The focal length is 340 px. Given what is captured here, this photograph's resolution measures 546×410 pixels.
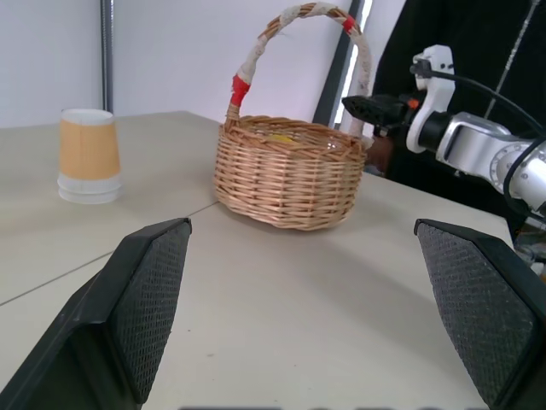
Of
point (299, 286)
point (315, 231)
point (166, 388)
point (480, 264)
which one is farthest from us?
point (315, 231)

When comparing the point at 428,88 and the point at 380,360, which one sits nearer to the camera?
the point at 380,360

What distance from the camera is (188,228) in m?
0.101

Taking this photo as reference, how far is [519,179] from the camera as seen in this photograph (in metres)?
0.332

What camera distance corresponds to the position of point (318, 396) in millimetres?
232

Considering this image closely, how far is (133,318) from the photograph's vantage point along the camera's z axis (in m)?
0.066

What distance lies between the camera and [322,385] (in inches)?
9.45

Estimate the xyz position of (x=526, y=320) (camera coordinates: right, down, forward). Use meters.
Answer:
(0.045, 0.020, 0.059)

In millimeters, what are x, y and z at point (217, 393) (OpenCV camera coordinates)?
(-37, 123, 221)

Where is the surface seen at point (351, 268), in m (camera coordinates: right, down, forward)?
(0.090, 0.071, 0.388)

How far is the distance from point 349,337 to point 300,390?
0.073 metres

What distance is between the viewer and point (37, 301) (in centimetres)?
26.4

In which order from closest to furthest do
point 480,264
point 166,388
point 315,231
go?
point 480,264 < point 166,388 < point 315,231

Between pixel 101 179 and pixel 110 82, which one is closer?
pixel 101 179

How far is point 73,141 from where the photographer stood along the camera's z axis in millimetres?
383

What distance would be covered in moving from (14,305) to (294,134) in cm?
40.9

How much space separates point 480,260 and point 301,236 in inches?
14.43

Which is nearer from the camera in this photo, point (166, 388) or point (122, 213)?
point (166, 388)

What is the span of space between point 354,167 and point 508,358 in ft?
1.190

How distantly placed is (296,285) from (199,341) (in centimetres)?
11.8

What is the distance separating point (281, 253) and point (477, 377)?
1.053 ft

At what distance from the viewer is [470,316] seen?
7.6cm

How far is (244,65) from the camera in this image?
409 millimetres
